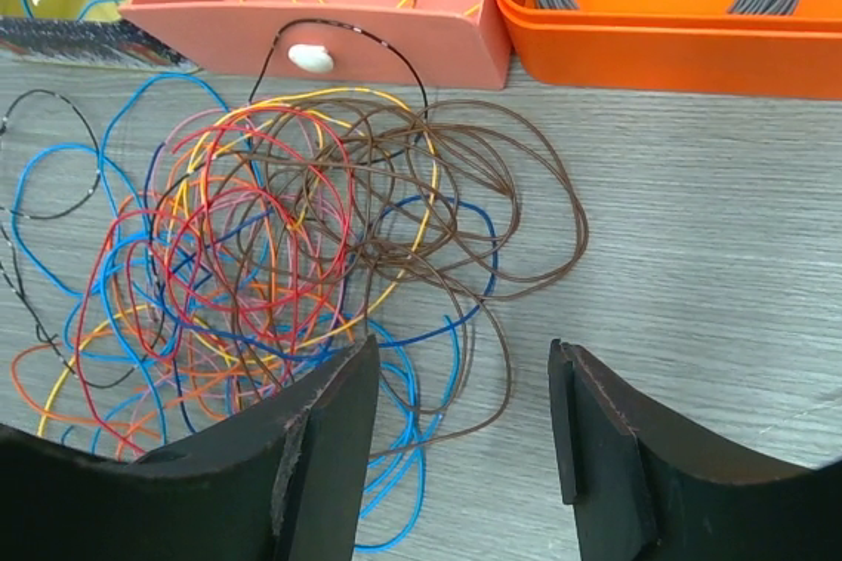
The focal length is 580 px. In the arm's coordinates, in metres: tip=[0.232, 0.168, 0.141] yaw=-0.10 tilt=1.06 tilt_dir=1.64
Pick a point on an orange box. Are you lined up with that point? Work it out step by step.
Orange box: pixel (653, 27)
Where the gripper would land, going straight down: (549, 371)
Gap right in the picture ≈ 0.051 m
Gap up in the picture ≈ 0.130 m
Picture right, in the arm's axes = (cos(yaw), sin(yaw)) = (cos(-0.10), sin(-0.10)) = (0.995, -0.100)
Picture up, in the arm's axes = (-sin(yaw), cos(yaw)) = (0.100, 0.995)
Move = gap right × picture right + gap up × picture up = 0.051 × (0.995, -0.100) + 0.130 × (0.100, 0.995) = (0.064, 0.124) m
Goal = tip + move = (0.232, 0.168) + (0.064, 0.124) = (0.296, 0.292) m
Distance to move = √(0.064² + 0.124²) = 0.140 m
Lined up (within 0.02 m)? 0.140 ≥ 0.02, so no
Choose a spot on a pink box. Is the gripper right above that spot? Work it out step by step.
Pink box: pixel (212, 24)
Where the gripper would land, going straight down: (549, 371)
Gap right in the picture ≈ -0.149 m
Gap up in the picture ≈ 0.163 m
Picture right, in the arm's axes = (cos(yaw), sin(yaw)) = (cos(-0.10), sin(-0.10)) = (0.995, -0.100)
Picture up, in the arm's axes = (-sin(yaw), cos(yaw)) = (0.100, 0.995)
Move = gap right × picture right + gap up × picture up = -0.149 × (0.995, -0.100) + 0.163 × (0.100, 0.995) = (-0.132, 0.177) m
Goal = tip + move = (0.232, 0.168) + (-0.132, 0.177) = (0.100, 0.345) m
Distance to move = √((-0.132)² + 0.177²) = 0.221 m
Lined up (within 0.02 m)? 0.221 ≥ 0.02, so no
